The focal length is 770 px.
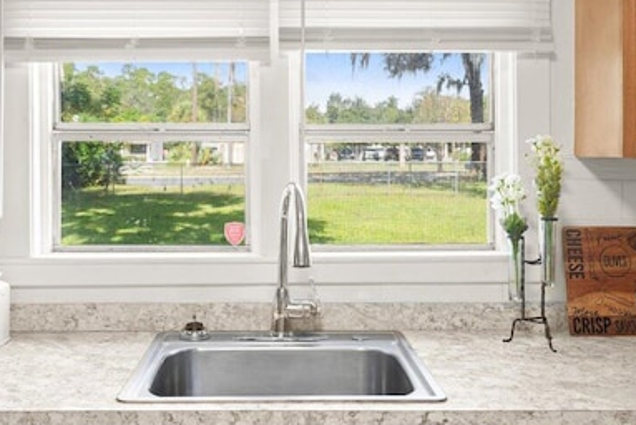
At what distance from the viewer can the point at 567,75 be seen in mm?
2424

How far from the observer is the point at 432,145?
256 cm

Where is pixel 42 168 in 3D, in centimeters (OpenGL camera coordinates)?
(-89, 14, -244)

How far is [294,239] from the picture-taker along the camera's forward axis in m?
2.20

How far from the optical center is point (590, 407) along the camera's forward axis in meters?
1.72

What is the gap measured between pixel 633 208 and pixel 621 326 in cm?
37

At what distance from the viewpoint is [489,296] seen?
245 cm

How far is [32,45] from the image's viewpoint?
2299 millimetres

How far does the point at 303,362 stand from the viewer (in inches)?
88.6

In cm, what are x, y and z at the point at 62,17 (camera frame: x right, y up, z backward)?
(-78, 60, -230)

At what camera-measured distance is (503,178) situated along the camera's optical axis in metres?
2.29

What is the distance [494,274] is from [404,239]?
313mm

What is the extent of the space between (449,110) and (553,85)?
336mm

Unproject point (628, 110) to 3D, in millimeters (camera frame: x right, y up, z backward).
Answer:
(822, 272, -2063)

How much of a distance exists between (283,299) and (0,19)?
3.98 feet

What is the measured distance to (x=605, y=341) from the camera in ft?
7.59

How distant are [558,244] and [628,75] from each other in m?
0.62

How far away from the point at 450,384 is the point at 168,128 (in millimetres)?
1215
